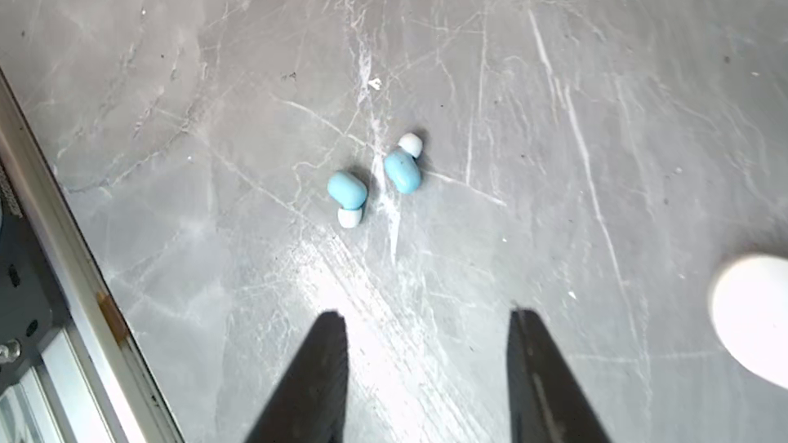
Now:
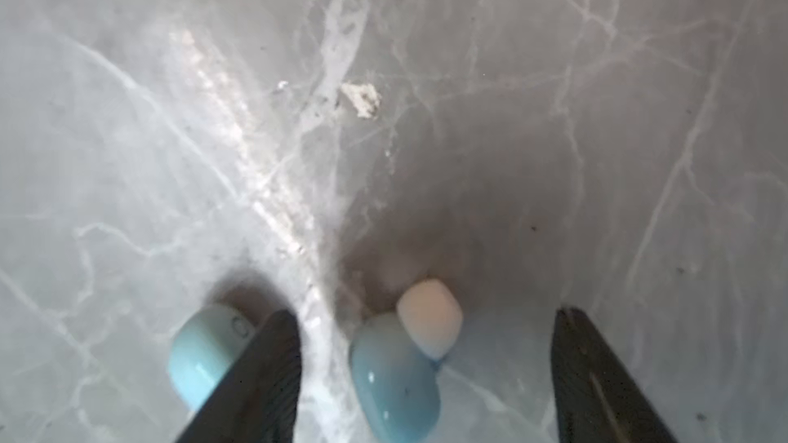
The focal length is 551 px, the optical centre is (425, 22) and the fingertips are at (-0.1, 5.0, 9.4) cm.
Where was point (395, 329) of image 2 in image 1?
[400, 151]
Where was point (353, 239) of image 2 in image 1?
[382, 133]
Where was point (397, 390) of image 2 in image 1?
[400, 164]
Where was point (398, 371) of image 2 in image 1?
[402, 163]
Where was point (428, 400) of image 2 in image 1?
[417, 172]
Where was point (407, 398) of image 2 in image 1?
[404, 166]
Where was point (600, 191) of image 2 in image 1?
[460, 85]
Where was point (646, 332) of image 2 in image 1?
[492, 129]
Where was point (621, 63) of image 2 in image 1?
[454, 39]
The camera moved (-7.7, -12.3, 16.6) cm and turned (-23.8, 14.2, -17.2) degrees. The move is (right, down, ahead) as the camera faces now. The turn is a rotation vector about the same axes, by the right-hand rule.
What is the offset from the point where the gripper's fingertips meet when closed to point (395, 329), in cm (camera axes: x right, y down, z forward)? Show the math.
Match in image 1: (400, 151)
Lens distortion: small
Without the rotation = (400, 151) rotated by (23.8, -14.2, 17.2) degrees = (255, -114)
Disparity in y = -114 - 329 = -443 px
Pixels from centre = -114 - 22 = -136 px
Depth = (focal length * move down - pixels from centre * move ahead) / disparity = (551 * (-12.3) - (-136) * 16.6) / (-443) = (-6777.3 - (-2257.6)) / (-443) = -4519.7 / (-443) = 10.2 cm
Right of the camera: about -0.6 cm
Down from the camera: about 5.3 cm
From the fingertips = (right, down, depth) - fingertips = (-0.6, 5.3, 10.2) - (-0.1, 5.0, 9.4) = (-0.5, 0.3, 0.8) cm
If I closed now, would that point be between the fingertips? maybe
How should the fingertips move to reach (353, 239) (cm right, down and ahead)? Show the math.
Match in image 1: (382, 133)
Lens distortion: small
Without the rotation = (382, 133) rotated by (23.8, -14.2, 17.2) degrees = (240, -138)
Disparity in y = -138 - 239 = -377 px
Pixels from centre = -138 - 22 = -160 px
Depth = (focal length * move down - pixels from centre * move ahead) / disparity = (551 * (-12.3) - (-160) * 16.6) / (-377) = (-6777.3 - (-2656)) / (-377) = -4121.3 / (-377) = 10.9 cm
Right of the camera: about -1.4 cm
Down from the camera: about 4.0 cm
From the fingertips = (right, down, depth) - fingertips = (-1.4, 4.0, 10.9) - (-0.1, 5.0, 9.4) = (-1.3, -1.0, 1.5) cm
If I closed now, would that point be between the fingertips? no
